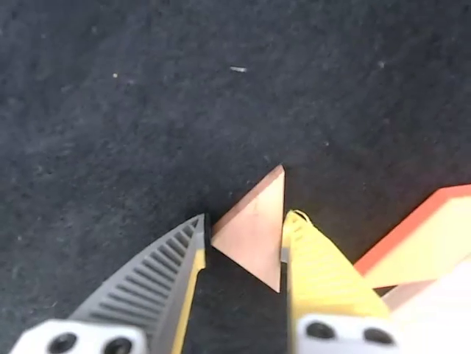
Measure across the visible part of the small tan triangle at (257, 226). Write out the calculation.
True size ≈ 2.4 cm
Edges: (214, 225), (282, 228)
Size in pixels = √((282 − 214)² + (228 − 225)²) = 68 px
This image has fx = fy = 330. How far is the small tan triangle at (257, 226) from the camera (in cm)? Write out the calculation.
Distance from the camera = focal length × true size / size in pixels = 330 × 2.4 / 68 = 11.6 cm
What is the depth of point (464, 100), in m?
0.104
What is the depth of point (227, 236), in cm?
11.6
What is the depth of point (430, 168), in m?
0.113
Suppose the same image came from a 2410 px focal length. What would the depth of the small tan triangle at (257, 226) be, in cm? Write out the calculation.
Distance from the camera = focal length × true size / size in pixels = 2410 × 2.4 / 68 = 85.1 cm
